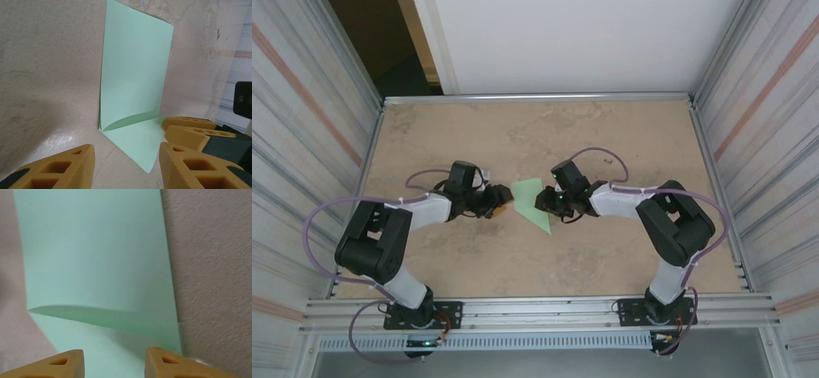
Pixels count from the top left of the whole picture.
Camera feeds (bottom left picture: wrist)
To get my fingers lined up with the paper at x=89, y=228, which way and how far do I move sideways?
The side offset from the fingertips to the paper at x=89, y=228 works out to 0.013m left.
vertical offset, wrist-cam image, gripper line to the paper at x=89, y=228
In end-effector coordinates, the vertical delta from the gripper's pointing axis to the paper at x=89, y=228 is 0.037m up.
How far must the end effector move forward until its tips are level with the paper at x=89, y=228?
Only counting the approach direction, the paper at x=89, y=228 is forward of the fingertip plane by 0.048m.
